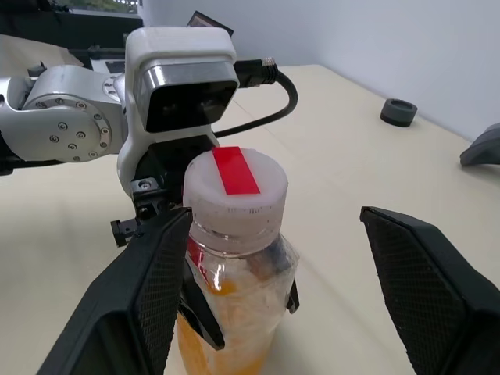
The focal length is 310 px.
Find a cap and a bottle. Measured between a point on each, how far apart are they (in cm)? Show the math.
Cap: pixel (231, 223), depth ≈ 11.8 cm
Bottle: pixel (242, 262), depth ≈ 12.9 cm
Gap across the image ≈ 1.8 cm
Depth gap = 12.9 - 11.8 = 1.1 cm
Total distance = √(gap across the image² + depth gap²) = √(1.8² + 1.1²) = 2.1 cm
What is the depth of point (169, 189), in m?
0.151
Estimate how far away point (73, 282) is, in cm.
25.5
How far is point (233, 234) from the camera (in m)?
0.121
